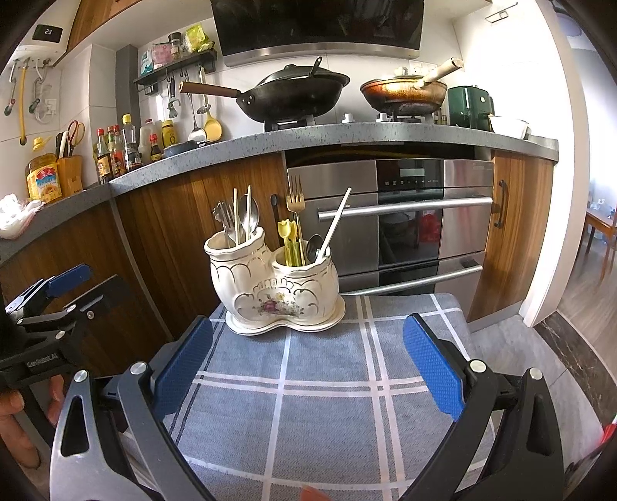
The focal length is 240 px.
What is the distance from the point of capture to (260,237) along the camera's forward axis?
0.981ft

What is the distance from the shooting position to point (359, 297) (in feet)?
1.321

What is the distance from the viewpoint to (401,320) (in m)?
0.336

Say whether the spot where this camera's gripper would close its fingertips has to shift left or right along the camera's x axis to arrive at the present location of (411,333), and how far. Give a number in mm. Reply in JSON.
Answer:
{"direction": "right", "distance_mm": 50}

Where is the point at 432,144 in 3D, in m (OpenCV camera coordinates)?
(0.359, -0.308, 0.555)

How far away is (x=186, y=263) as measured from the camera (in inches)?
22.63

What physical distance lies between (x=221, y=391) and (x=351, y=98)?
114.5cm

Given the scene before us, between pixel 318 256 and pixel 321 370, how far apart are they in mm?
149

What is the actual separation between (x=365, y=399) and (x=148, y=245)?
0.616 meters

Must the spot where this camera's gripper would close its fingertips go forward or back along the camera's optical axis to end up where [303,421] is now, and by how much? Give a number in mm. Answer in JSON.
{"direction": "forward", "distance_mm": 87}

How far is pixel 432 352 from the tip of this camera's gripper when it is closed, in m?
0.071

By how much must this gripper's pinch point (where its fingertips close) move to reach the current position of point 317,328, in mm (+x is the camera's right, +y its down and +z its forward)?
(15, 70, 192)

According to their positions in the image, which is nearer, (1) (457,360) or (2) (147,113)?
(1) (457,360)

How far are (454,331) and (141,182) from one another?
0.687m

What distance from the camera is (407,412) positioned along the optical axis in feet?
0.659

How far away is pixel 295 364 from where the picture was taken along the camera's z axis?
29.5cm

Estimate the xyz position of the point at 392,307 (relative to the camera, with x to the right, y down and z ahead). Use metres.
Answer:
(0.143, 0.090, 0.367)

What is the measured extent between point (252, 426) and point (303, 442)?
6.3cm

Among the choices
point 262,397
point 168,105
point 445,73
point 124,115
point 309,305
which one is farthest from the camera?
point 168,105

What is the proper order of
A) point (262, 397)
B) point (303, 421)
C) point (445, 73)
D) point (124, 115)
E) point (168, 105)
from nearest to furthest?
point (303, 421), point (262, 397), point (445, 73), point (124, 115), point (168, 105)

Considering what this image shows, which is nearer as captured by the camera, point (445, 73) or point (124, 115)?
point (445, 73)

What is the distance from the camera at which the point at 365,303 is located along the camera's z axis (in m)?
0.386

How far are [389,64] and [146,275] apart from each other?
1.325 m

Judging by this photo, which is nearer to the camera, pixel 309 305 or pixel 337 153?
pixel 309 305

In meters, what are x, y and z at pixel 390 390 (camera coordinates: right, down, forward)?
(0.100, 0.164, 0.234)

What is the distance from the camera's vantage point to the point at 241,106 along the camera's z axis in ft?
2.108

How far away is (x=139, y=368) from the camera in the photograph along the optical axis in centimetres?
6.4
